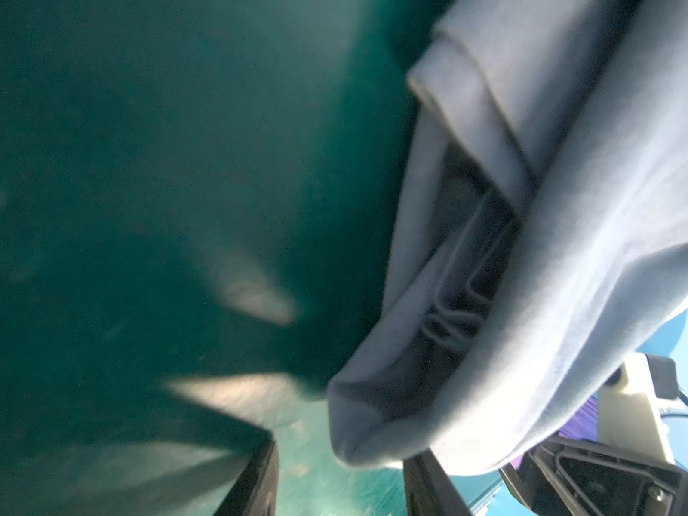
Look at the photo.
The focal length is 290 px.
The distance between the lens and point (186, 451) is seventy-one millimetres.
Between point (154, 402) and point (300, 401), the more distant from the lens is point (300, 401).
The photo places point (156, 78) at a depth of forty-two millimetres.
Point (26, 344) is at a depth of forty-four millimetres.
